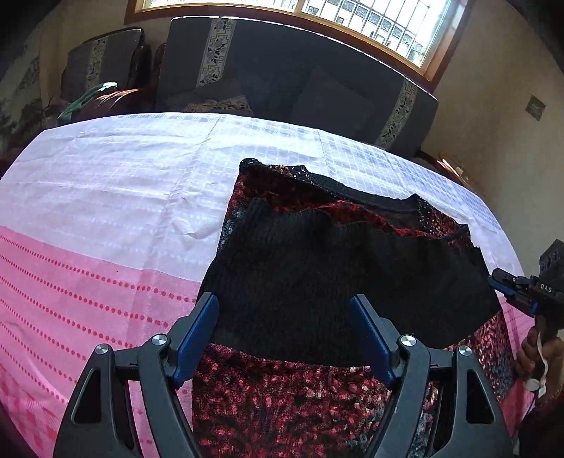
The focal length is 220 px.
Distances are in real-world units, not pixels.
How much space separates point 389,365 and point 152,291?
0.142 meters

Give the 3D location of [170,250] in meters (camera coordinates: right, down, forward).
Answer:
(-0.084, 0.009, 0.147)

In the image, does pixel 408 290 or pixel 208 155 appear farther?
pixel 208 155

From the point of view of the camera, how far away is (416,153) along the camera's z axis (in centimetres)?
113.1

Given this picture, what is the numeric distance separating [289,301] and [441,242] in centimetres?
20.0

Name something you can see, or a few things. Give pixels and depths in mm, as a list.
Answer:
- dark sofa [289, 81]: 830 mm
- cloth [106, 197]: 154 mm
- plain black ribbed panel [335, 282]: 155 mm

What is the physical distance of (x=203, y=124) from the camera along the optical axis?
0.265m

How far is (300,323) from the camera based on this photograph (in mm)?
131

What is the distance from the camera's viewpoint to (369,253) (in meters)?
0.172

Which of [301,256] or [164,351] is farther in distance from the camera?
[301,256]

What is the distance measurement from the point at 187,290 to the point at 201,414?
82 millimetres

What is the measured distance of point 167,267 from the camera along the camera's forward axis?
0.139 meters

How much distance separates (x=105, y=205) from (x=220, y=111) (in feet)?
2.742

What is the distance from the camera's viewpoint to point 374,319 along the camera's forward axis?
0.281 ft

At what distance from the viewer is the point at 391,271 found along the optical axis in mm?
169

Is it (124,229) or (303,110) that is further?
(303,110)

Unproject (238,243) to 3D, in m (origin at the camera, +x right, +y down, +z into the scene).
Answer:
(-0.031, 0.003, 0.152)

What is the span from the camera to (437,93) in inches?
37.54
